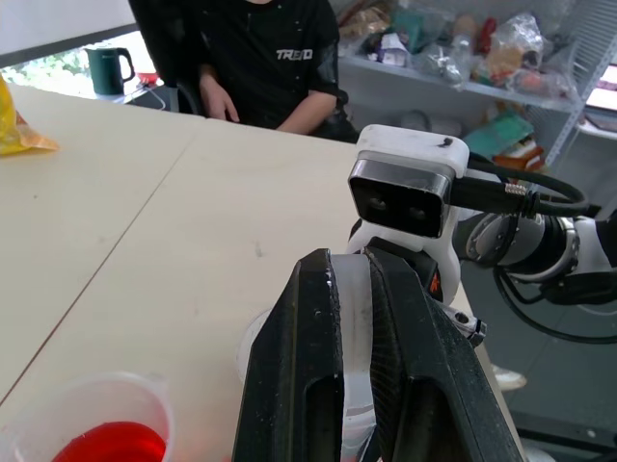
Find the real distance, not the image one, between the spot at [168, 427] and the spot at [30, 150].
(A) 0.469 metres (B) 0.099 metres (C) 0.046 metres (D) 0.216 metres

A

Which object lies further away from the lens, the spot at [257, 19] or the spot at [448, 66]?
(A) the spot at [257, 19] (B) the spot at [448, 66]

B

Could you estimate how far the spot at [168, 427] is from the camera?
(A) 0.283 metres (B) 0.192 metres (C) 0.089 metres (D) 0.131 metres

B

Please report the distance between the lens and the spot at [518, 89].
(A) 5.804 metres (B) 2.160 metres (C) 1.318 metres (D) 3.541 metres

C

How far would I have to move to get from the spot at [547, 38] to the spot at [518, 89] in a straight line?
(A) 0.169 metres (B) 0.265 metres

B

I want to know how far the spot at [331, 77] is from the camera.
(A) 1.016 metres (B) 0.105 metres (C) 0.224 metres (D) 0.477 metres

A

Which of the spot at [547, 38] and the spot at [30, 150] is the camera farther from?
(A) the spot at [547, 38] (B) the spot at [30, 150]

A

